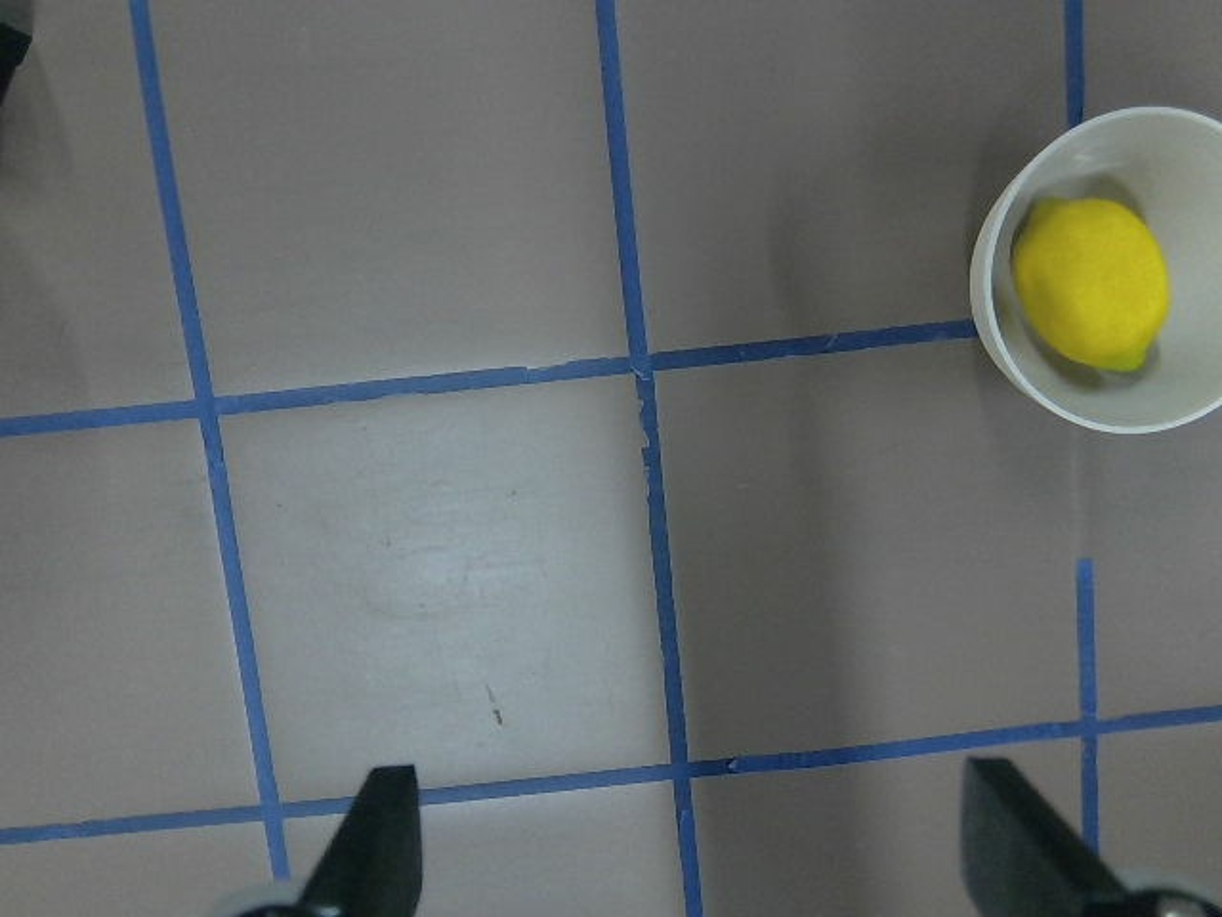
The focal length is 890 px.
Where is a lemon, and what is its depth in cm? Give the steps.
Pixel: (1089, 285)
Edge pixels: (1092, 199), (1092, 367)
Size in pixels = 367 - 199 = 168 px
Actual size: about 8.7 cm
Distance = focal length * actual size / size in pixels = 890 * 8.7 / 168 = 46.1 cm
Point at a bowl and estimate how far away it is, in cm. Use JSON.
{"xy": [1003, 352], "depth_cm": 44.5}
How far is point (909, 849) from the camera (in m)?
0.552
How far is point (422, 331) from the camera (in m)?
0.485
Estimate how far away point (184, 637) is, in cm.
51.7
